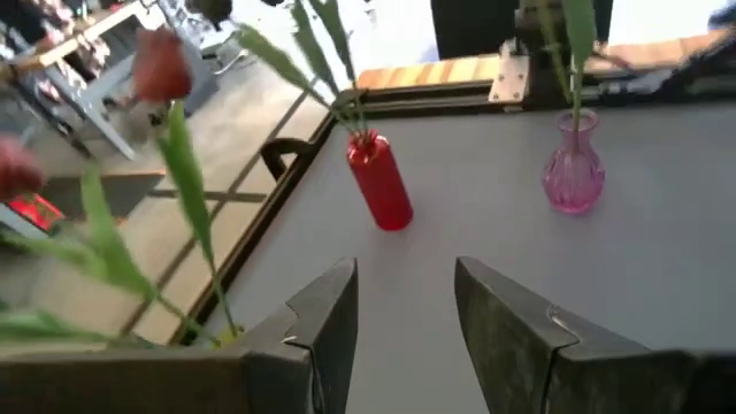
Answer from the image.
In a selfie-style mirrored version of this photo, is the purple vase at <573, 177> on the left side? yes
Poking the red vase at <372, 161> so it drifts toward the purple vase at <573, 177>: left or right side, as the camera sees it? left
